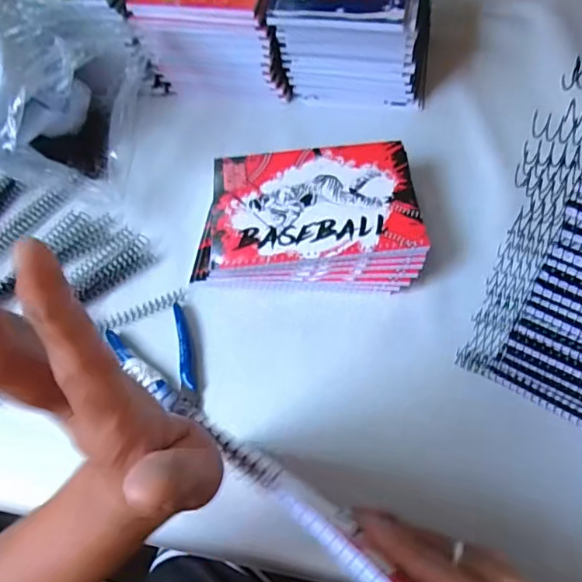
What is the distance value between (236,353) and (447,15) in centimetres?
63.5

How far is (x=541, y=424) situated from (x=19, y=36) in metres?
0.596

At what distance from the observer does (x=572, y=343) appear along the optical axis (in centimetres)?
34.1

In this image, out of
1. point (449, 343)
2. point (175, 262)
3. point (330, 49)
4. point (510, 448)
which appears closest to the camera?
point (510, 448)

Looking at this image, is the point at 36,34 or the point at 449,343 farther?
the point at 36,34

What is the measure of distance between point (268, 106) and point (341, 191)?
226 mm

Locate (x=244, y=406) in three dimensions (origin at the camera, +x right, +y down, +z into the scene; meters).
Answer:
(-0.039, 0.100, 0.427)

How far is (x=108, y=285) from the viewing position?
20.35 inches

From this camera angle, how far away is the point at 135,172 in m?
0.582

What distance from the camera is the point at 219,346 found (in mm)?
460

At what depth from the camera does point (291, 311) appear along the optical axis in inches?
18.67

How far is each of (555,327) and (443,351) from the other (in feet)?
0.352

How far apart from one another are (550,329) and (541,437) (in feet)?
0.317

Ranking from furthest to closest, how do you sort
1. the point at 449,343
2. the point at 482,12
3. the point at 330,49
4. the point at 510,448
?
the point at 482,12, the point at 330,49, the point at 449,343, the point at 510,448

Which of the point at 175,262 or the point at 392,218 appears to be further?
the point at 175,262

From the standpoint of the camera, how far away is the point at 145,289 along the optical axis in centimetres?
50.3

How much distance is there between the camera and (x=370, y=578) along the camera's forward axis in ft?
0.722

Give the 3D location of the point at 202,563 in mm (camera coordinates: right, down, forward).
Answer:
(-92, 286, 515)

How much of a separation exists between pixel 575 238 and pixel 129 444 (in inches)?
10.25

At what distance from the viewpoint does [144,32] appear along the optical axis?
60.7cm

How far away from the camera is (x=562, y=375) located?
363mm

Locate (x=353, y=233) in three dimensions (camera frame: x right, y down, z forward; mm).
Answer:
(59, -53, 458)
